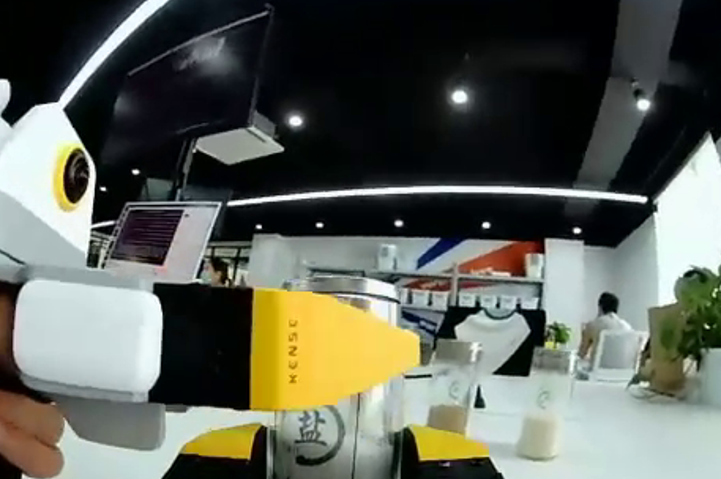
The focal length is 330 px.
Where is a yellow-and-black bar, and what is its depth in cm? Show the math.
Location: (245, 349)
Endpoints: (281, 410), (289, 292)
Apparent size = √((289 - 281)² + (410 - 292)²) = 118 px
Physical size ≈ 2.5 cm
Depth = focal length × physical size / apparent size = 330 × 2.5 / 118 = 7.0 cm
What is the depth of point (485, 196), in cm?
438.0
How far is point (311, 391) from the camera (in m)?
0.068
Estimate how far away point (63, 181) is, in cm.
8.7
